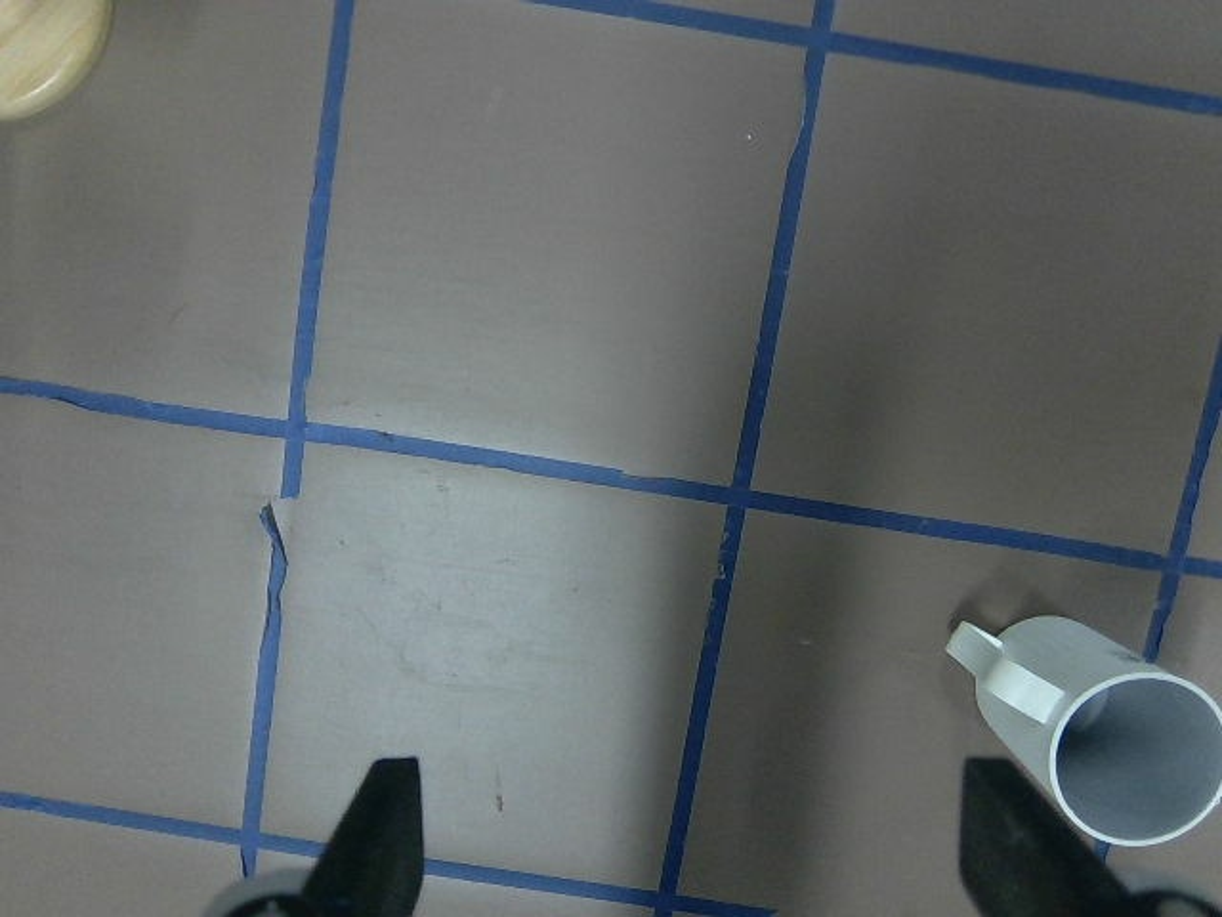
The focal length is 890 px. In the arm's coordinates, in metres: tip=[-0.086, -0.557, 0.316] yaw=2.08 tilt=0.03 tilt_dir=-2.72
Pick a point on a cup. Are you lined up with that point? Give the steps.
Cup: at (1114, 734)
Going straight down, the gripper lands at: (642, 520)
Error right in the image ~ 0.247 m
Error up in the image ~ -0.116 m
Image right, in the arm's axes = (cos(yaw), sin(yaw)) = (cos(2.08), sin(2.08)) = (-0.487, 0.873)
Image up, in the arm's axes = (-sin(yaw), cos(yaw)) = (-0.873, -0.487)
Move = error right * image right + error up * image up = 0.247 * (-0.487, 0.873) + (-0.116) * (-0.873, -0.487) = (-0.019, 0.272) m
Target = tip + move = (-0.086, -0.557) + (-0.019, 0.272) = (-0.105, -0.285) m
Distance to move = sqrt((-0.019)**2 + 0.272**2) = 0.273 m
Lined up (within 0.02 m)? 0.273 >= 0.02, so no
